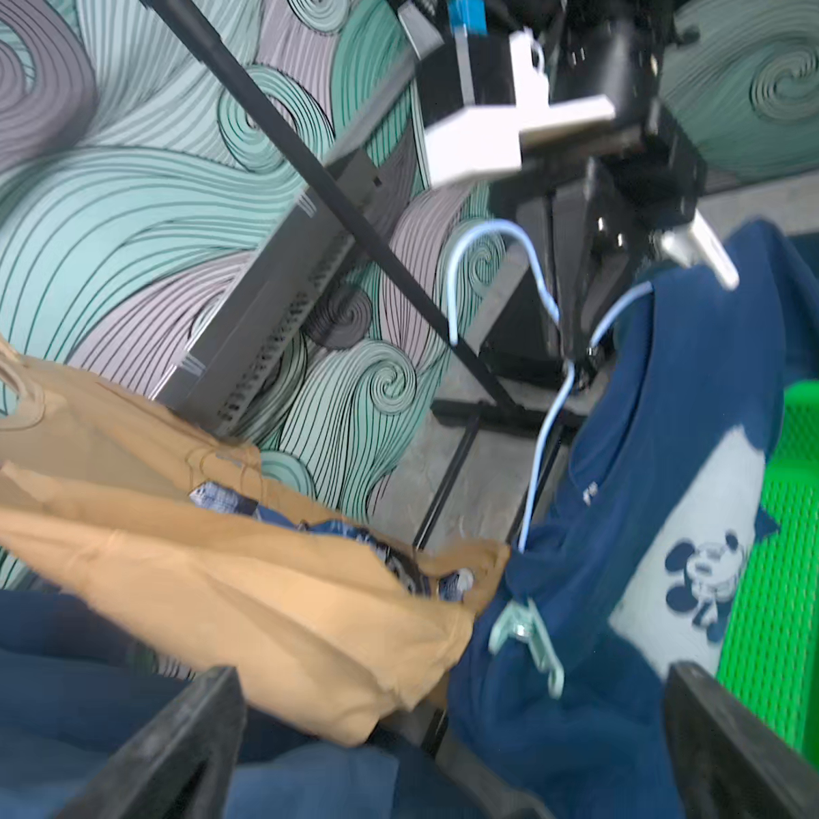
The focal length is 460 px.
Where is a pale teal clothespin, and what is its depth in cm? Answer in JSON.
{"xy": [541, 650], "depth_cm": 26.3}
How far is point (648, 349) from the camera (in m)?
0.291
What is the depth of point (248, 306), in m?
0.522
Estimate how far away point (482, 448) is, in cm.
73.3
